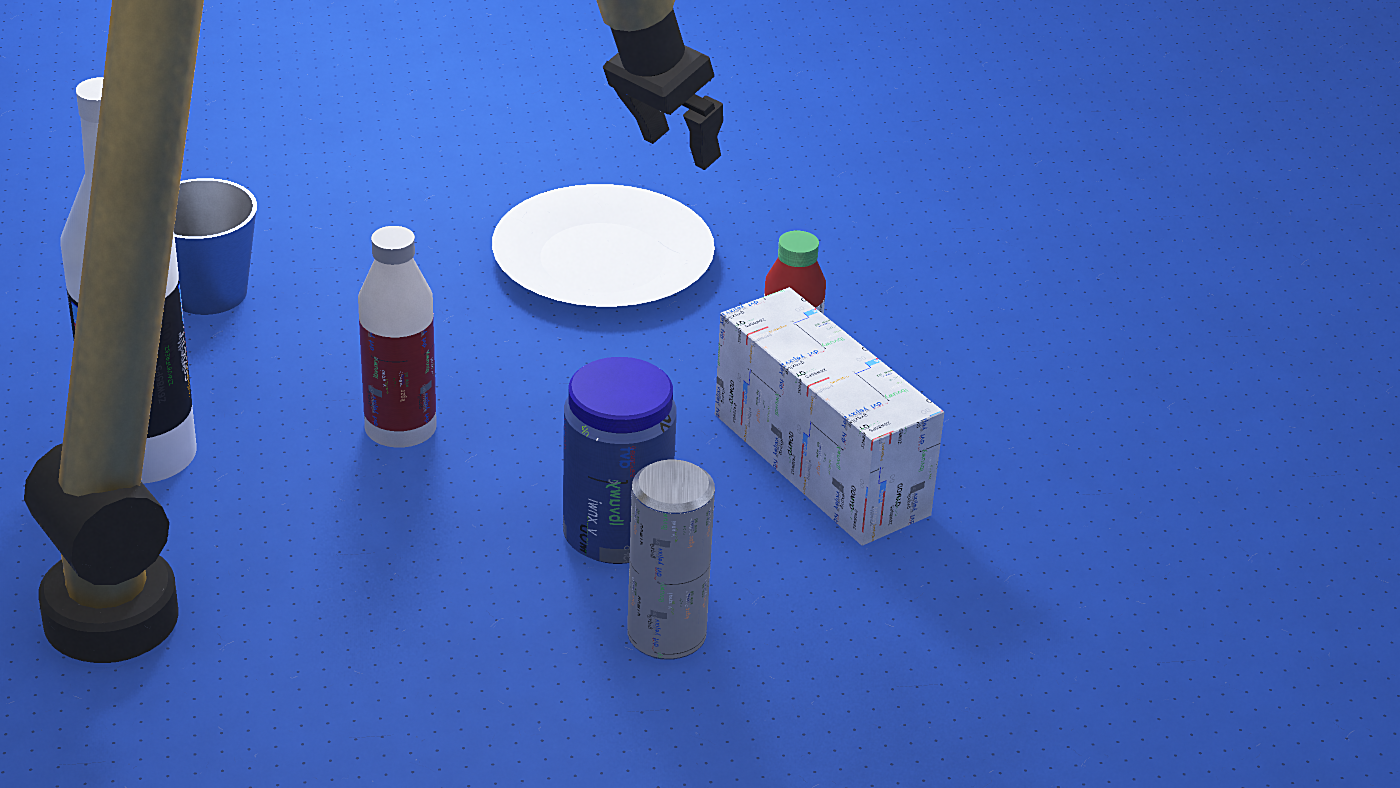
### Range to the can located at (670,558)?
1.55 metres

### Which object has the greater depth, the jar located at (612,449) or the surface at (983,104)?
The surface at (983,104)

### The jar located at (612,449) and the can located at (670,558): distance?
0.10 metres

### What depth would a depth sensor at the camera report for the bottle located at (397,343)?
1.72 metres

